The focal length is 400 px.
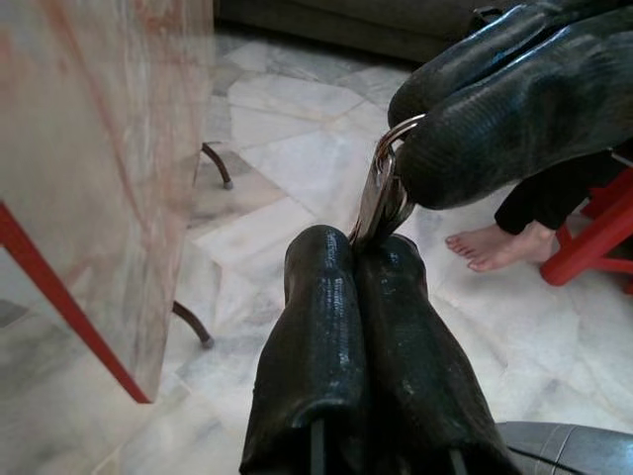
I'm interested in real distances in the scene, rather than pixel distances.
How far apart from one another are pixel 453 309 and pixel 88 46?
96.3cm

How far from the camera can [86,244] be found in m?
0.299

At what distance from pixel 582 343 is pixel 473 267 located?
36.3 cm

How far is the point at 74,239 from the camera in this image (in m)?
0.278

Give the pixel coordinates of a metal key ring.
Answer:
(383,189)

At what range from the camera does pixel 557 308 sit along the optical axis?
1112 mm

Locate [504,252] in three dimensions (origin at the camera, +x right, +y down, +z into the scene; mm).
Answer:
(462, 45, 993)

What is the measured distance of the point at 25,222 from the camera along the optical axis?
8.61 inches

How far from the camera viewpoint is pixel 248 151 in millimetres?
1207

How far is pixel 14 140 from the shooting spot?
20.8 centimetres

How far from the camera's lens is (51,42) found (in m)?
0.243

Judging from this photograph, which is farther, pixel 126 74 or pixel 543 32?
pixel 126 74

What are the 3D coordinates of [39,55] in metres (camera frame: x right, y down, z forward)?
(-0.162, -0.103, 0.230)

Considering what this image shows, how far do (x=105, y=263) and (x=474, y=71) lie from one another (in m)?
0.335

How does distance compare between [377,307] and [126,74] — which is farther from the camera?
[126,74]

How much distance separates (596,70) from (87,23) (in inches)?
13.05

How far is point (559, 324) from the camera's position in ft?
3.552

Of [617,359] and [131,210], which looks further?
[617,359]
